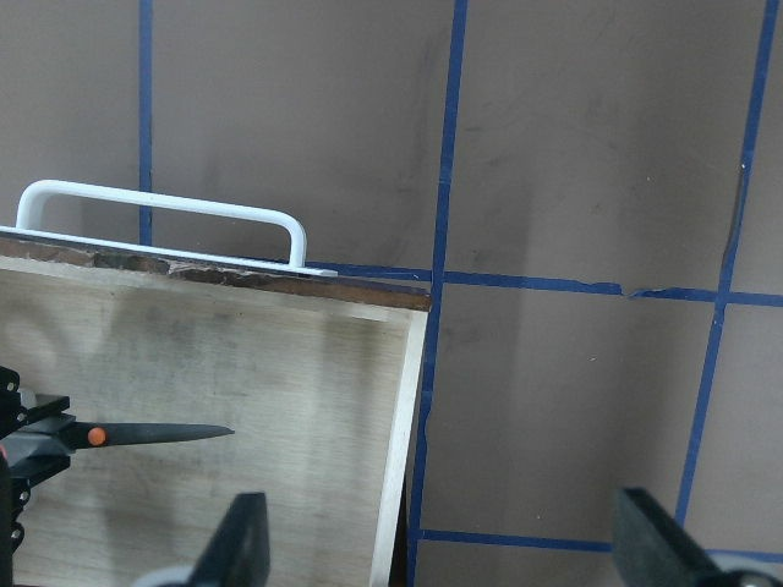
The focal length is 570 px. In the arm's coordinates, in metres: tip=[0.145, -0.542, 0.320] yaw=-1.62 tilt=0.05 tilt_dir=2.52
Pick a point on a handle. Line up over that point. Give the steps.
Handle: pixel (39, 192)
Where the gripper would land: (423, 360)
Gap right in the picture ~ -0.213 m
Gap up in the picture ~ 0.097 m
Picture right, in the arm's axes = (cos(yaw), sin(yaw)) = (cos(-1.62), sin(-1.62)) = (-0.049, -0.999)
Picture up, in the arm's axes = (-sin(yaw), cos(yaw)) = (0.999, -0.049)
Move = gap right * picture right + gap up * picture up = -0.213 * (-0.049, -0.999) + 0.097 * (0.999, -0.049) = (0.107, 0.208) m
Goal = tip + move = (0.145, -0.542) + (0.107, 0.208) = (0.252, -0.334) m
Distance to move = sqrt(0.107**2 + 0.208**2) = 0.234 m
Already lined up (within 0.02 m)? 0.234 >= 0.02, so no
